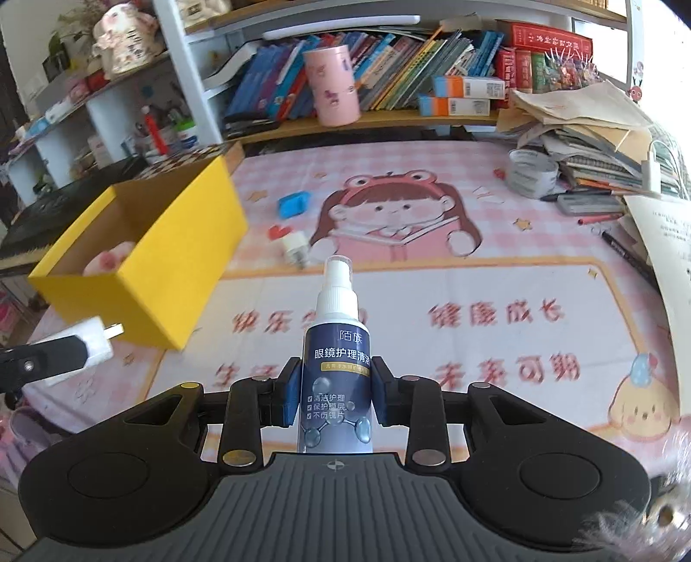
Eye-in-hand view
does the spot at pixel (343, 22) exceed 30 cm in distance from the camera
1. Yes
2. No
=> 1.
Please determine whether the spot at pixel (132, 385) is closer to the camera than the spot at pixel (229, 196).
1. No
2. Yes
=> 2.
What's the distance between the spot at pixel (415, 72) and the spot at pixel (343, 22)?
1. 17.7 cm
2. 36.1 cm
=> 1.
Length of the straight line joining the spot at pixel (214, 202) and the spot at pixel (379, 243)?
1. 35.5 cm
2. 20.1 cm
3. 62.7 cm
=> 2.
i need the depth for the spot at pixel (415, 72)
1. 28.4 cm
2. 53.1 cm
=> 2.
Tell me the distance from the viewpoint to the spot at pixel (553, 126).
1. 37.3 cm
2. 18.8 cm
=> 1.
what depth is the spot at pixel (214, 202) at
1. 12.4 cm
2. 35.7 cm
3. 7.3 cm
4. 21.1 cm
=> 2.
